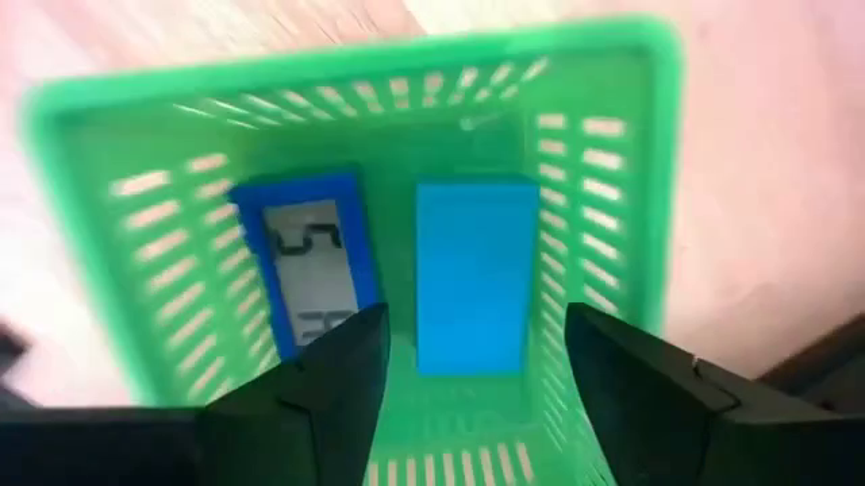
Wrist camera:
[INFO] the plain blue block physical width: 34 millimeters
[INFO] the plain blue block z-depth: 128 millimeters
